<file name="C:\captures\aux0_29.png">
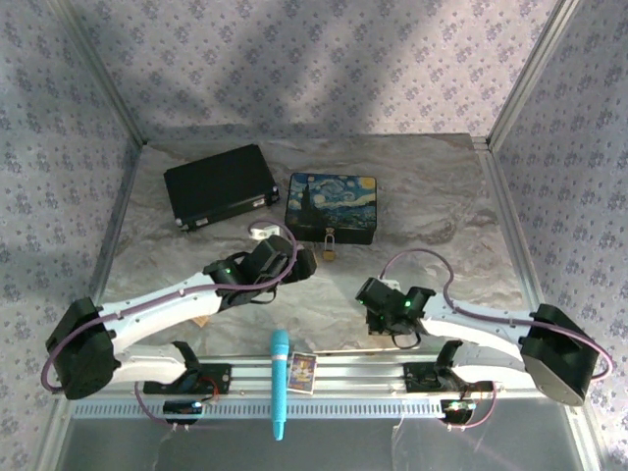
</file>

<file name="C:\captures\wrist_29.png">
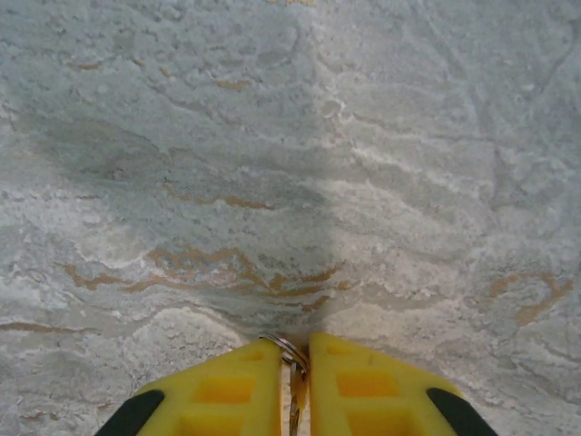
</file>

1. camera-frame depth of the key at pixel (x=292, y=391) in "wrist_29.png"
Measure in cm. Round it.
10 centimeters
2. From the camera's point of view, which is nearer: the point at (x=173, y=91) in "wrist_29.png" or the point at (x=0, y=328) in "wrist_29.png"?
the point at (x=173, y=91) in "wrist_29.png"
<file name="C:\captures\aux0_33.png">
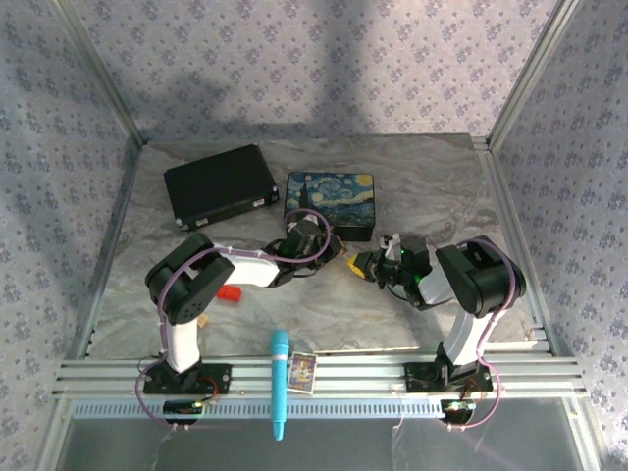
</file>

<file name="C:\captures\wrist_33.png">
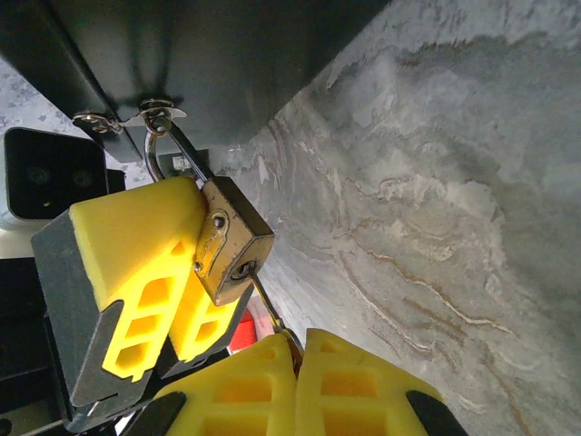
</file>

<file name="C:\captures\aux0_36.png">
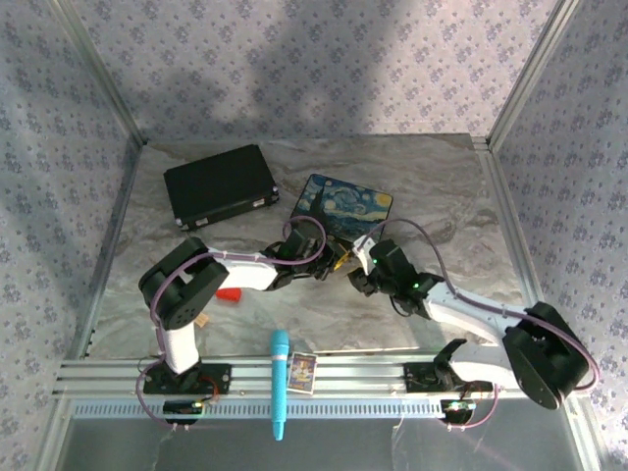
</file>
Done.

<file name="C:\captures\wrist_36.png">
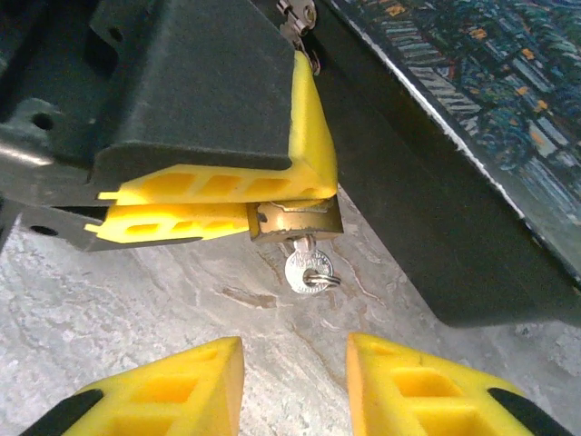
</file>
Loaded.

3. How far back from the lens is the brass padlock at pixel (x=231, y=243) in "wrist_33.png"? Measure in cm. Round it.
10 centimeters
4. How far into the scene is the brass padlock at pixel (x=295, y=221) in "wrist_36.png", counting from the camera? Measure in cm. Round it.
10 centimeters
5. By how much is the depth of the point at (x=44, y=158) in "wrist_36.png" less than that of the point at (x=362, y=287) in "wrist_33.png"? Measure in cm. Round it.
7 centimeters
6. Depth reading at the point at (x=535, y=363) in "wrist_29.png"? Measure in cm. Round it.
9 centimeters
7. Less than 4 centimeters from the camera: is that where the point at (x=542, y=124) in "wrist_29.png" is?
nope
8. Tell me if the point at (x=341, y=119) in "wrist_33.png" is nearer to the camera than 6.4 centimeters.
nope
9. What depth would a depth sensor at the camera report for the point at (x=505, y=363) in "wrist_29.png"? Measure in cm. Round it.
9 centimeters
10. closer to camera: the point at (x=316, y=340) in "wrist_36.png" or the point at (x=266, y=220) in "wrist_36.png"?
the point at (x=266, y=220) in "wrist_36.png"
